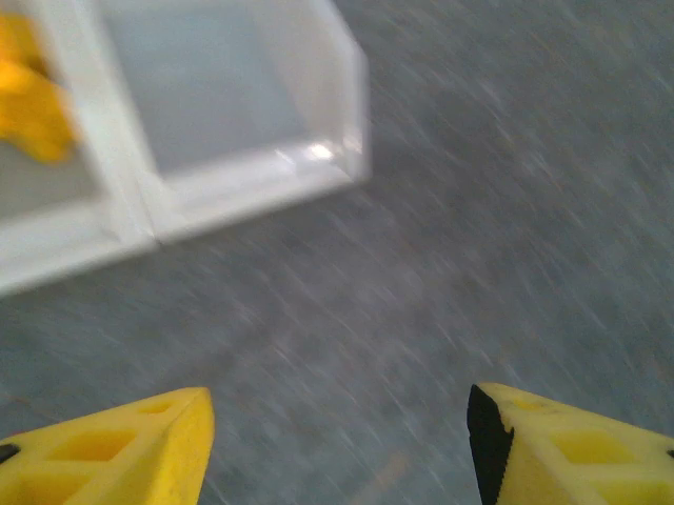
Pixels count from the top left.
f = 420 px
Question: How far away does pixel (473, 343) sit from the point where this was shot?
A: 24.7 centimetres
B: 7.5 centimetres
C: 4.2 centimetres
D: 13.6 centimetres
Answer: A

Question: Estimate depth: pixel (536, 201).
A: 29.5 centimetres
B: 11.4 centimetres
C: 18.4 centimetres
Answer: A

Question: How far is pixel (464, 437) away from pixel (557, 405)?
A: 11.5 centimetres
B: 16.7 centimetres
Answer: B

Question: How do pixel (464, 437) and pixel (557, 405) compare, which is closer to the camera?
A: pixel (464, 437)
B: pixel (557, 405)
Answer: B

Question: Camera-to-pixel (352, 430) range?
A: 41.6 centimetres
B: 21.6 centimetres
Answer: B

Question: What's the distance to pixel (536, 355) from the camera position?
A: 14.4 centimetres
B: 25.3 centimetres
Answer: B

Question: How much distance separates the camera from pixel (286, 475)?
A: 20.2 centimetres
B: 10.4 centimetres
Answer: A

